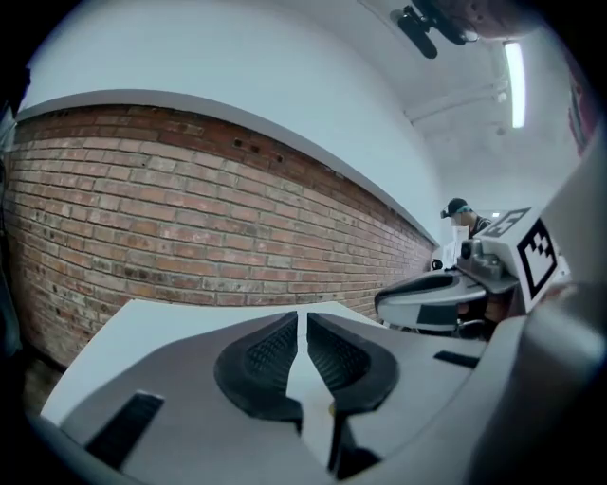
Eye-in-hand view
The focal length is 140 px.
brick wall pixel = (190, 218)
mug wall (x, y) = not in this picture
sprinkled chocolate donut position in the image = not in the image
